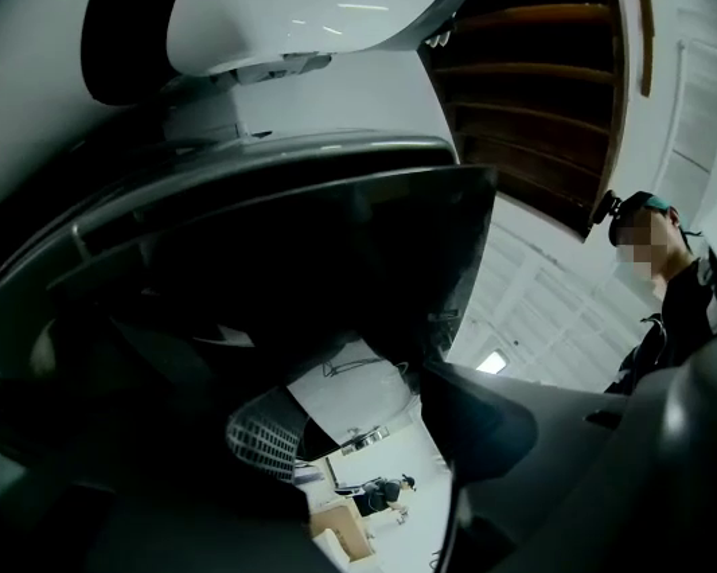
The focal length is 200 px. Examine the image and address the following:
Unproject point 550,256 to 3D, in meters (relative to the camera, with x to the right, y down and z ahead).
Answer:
(1.481, -0.201, 1.184)

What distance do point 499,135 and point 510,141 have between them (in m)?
0.104

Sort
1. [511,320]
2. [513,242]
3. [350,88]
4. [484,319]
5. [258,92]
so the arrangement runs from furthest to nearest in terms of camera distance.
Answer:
[484,319], [511,320], [513,242], [350,88], [258,92]

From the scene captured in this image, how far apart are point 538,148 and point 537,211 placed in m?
0.566

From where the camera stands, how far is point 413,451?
3.541 metres

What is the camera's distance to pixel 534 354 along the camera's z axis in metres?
1.630

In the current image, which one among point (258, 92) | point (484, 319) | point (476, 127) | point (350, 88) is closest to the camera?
point (258, 92)

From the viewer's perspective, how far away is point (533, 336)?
1619 mm

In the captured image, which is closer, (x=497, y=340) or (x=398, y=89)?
(x=398, y=89)

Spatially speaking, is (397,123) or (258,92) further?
(397,123)

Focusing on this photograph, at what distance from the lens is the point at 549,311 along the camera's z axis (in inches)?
54.80

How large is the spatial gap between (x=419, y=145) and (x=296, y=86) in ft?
4.616

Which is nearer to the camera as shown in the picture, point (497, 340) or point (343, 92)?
point (343, 92)

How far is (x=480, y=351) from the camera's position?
222.6 centimetres

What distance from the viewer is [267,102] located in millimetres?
854

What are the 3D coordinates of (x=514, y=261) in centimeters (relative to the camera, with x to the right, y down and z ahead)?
(150.5, -21.4, 164.5)

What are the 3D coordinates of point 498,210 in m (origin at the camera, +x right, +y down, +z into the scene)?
(1.221, -0.645, 1.466)

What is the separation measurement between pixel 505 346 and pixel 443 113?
2.389m

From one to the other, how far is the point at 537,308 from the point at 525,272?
0.386 metres

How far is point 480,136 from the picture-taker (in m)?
1.161

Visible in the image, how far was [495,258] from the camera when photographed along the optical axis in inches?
74.84

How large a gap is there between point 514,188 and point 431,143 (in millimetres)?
2014

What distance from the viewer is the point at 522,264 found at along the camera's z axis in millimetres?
1470
